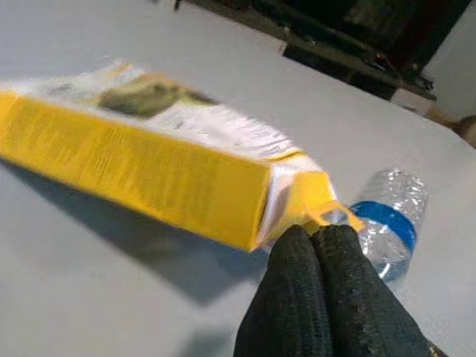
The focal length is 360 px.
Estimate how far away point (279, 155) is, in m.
0.162
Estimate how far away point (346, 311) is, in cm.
6.3
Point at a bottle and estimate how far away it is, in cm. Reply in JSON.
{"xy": [391, 205], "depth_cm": 23.6}
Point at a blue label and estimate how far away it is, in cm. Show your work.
Location: (372, 210)
Edge pixels: (360, 202), (415, 239)
Apparent size = √((415 − 360)² + (239 − 202)²) = 66 px
Real size ≈ 4.2 cm
Depth = focal length × real size / apparent size = 360 × 4.2 / 66 = 22.9 cm
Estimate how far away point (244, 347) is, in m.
0.063
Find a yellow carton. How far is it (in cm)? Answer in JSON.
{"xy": [130, 137], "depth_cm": 15.6}
